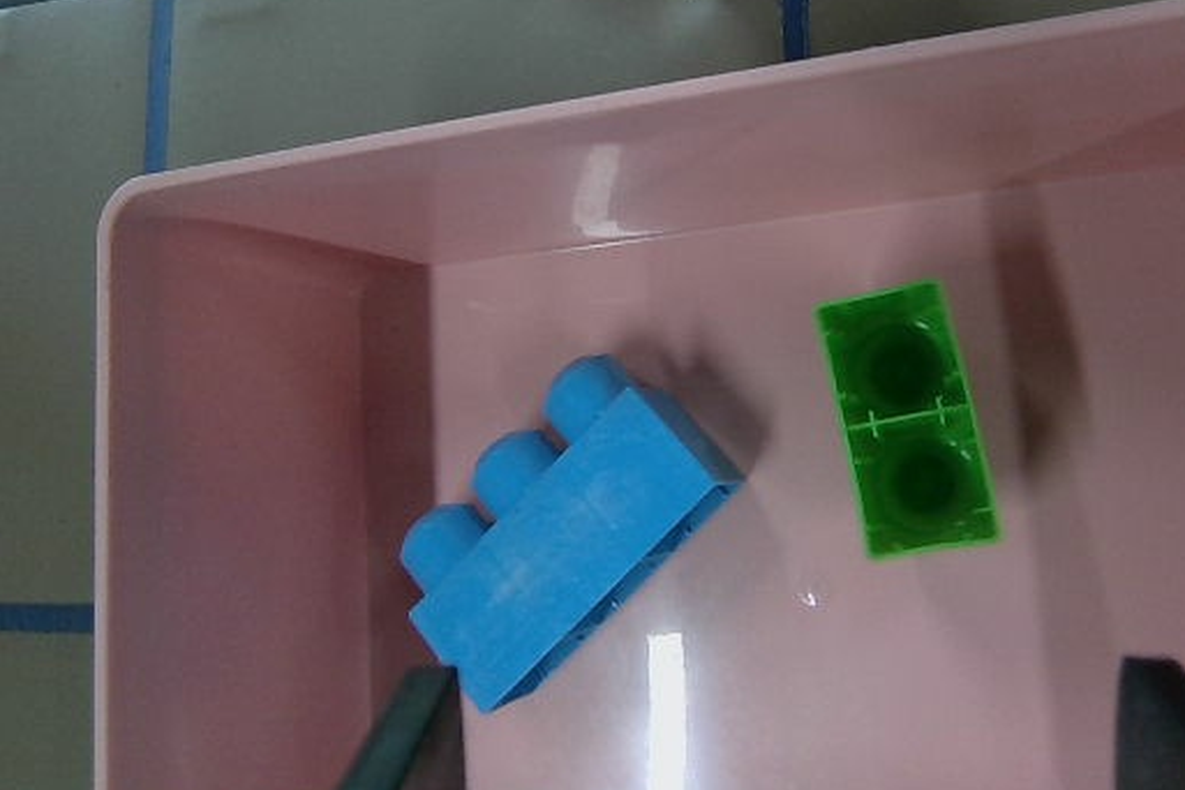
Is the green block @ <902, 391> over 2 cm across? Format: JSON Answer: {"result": true}
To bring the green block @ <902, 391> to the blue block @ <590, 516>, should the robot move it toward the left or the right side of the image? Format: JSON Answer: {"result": "left"}
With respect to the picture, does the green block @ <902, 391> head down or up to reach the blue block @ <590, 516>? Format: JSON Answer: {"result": "down"}
